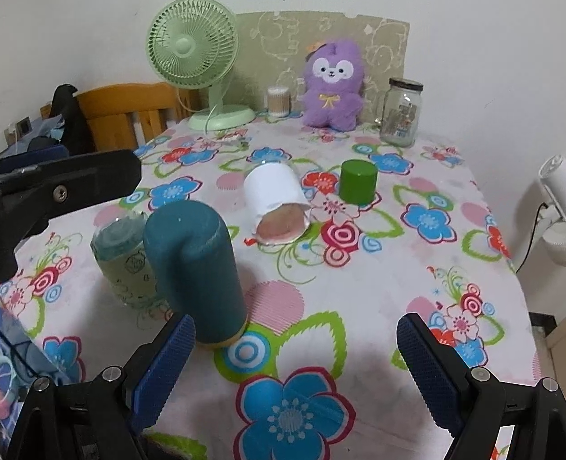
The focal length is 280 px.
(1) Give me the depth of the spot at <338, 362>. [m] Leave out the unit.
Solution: 0.197
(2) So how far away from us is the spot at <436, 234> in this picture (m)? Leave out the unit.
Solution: 0.313
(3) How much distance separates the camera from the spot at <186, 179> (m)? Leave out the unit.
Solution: 0.428
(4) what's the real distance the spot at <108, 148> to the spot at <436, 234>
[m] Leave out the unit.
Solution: 1.143
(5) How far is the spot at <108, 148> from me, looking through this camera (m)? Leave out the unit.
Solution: 0.928
